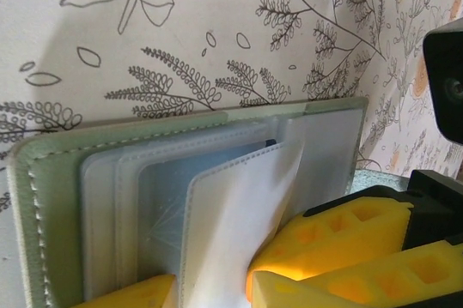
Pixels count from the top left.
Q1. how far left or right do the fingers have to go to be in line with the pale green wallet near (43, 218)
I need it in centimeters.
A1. 4 left

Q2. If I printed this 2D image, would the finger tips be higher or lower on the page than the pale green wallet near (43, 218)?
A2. lower

